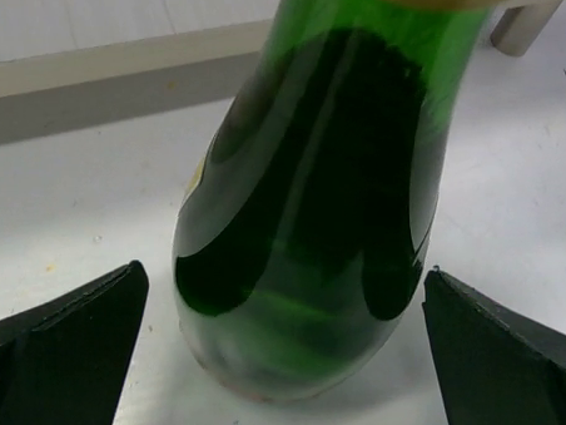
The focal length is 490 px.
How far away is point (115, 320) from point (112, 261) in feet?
0.283

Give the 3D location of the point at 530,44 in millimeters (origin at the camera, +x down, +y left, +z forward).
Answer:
(-105, -155, 300)

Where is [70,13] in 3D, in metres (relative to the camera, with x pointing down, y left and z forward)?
(-0.074, 0.079, 0.185)

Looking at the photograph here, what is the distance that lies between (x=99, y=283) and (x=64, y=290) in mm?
88

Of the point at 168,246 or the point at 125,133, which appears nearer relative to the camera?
the point at 168,246

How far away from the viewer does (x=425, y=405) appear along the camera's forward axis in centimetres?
19.7

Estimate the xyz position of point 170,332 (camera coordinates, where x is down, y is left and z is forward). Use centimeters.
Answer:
(4.9, 4.5, 19.9)

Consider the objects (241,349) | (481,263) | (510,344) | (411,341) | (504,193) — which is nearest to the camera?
(510,344)

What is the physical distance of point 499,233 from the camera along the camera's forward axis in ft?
0.787

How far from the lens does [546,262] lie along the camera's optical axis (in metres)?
0.235

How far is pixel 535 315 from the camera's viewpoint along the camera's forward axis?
0.222m

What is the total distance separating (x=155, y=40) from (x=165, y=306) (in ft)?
0.342

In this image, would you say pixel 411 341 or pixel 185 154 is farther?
pixel 185 154

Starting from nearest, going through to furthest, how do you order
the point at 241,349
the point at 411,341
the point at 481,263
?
the point at 241,349 → the point at 411,341 → the point at 481,263

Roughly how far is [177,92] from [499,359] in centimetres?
21.0

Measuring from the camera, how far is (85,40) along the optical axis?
18.0 cm

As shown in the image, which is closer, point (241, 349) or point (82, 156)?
point (241, 349)

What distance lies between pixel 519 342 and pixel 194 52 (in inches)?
5.88

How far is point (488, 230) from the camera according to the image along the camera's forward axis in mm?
240

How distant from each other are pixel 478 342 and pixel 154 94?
0.204 m

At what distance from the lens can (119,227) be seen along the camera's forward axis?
21.7 centimetres

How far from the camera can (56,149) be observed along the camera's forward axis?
0.231 m

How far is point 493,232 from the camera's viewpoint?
9.44 inches
